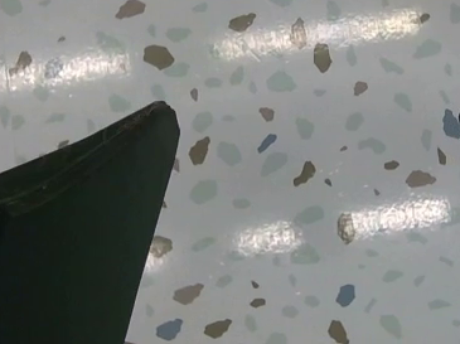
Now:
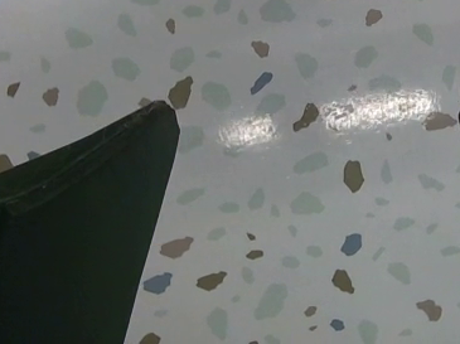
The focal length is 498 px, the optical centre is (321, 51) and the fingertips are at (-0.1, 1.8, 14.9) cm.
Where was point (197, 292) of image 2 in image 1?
[204, 340]
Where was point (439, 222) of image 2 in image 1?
[425, 275]
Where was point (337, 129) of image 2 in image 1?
[331, 184]
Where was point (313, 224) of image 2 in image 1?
[310, 274]
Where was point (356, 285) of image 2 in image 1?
[350, 337]
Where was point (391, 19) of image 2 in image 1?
[375, 90]
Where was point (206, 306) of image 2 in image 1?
out of view
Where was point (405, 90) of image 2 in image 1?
[389, 150]
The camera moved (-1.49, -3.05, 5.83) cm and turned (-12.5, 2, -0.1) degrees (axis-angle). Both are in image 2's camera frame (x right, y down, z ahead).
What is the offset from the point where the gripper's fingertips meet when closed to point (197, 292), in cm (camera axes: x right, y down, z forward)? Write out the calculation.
In image 1: (204, 340)
Lens distortion: small
Corrected for the turn = (204, 340) rotated by (12.5, -2, 0.1) degrees = (197, 211)
Parallax in y = 211 - 292 = -81 px
Pixels from centre = 211 - 51 = 160 px
Depth = (focal length × move down - pixels from centre × move ahead) / parallax = (498 × (-3.05) - 160 × 5.83) / (-81) = (-1518.9 - 932.8) / (-81) = -2451.7 / (-81) = 30.3 cm
Right of the camera ≈ -7.6 cm
Down from the camera ≈ 14.8 cm
Offset = (right, down, depth) - fingertips = (-7.6, 14.8, 30.3) - (-0.1, 1.8, 14.9) = (-7.5, 13.0, 15.4) cm
Would the fingertips close on that exact spot? no
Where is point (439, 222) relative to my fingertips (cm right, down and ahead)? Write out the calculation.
In image 1: (425, 275)
Lens distortion: small
Corrected for the turn = (425, 275) rotated by (12.5, -2, 0.1) degrees = (400, 153)
Parallax in y = 153 - 222 = -69 px
Pixels from centre = 153 - 51 = 102 px
Depth = (focal length × move down - pixels from centre × move ahead) / parallax = (498 × (-3.05) - 102 × 5.83) / (-69) = (-1518.9 - 594.66) / (-69) = -2113.56 / (-69) = 30.6 cm
Right of the camera = (x - centre x) × depth / focal length = (439 - 321) × 30.6 / 498 = 7.3 cm
Down from the camera = (y - centre y) × depth / focal length = (222 - 51) × 30.6 / 498 = 10.5 cm
Offset = (right, down, depth) - fingertips = (7.3, 10.5, 30.6) - (-0.1, 1.8, 14.9) = (7.4, 8.7, 15.7) cm
Would the fingertips close on that exact spot? no
